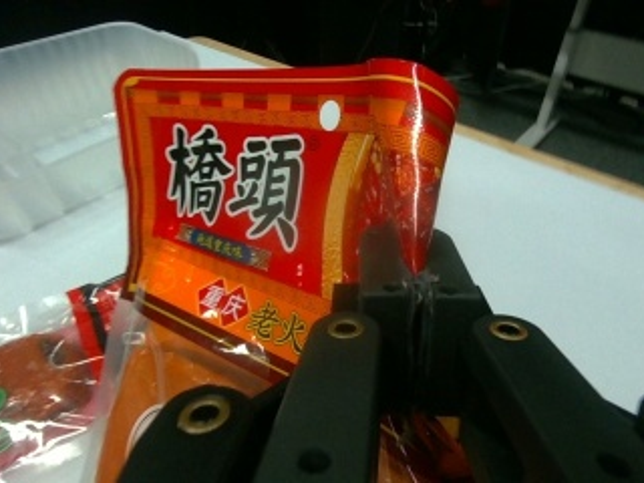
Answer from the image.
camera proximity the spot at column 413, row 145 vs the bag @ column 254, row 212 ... spot at column 413, row 145
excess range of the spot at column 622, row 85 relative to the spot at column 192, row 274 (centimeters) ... 124.8
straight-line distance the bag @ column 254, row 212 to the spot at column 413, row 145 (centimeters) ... 6.9
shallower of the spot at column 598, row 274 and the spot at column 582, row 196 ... spot at column 598, row 274
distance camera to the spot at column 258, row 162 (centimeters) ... 14.4
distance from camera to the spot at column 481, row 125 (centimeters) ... 171.1
